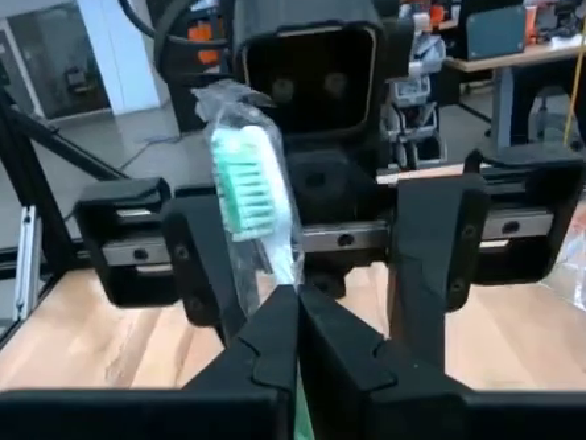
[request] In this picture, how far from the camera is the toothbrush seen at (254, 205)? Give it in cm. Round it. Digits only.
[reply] 12
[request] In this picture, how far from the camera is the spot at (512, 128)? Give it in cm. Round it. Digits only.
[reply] 248
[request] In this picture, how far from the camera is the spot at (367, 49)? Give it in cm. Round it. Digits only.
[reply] 14
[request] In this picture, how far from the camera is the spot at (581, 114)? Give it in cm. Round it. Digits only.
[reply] 231
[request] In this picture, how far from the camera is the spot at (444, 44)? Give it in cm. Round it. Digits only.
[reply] 220
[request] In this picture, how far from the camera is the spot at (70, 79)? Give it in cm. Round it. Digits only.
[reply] 432
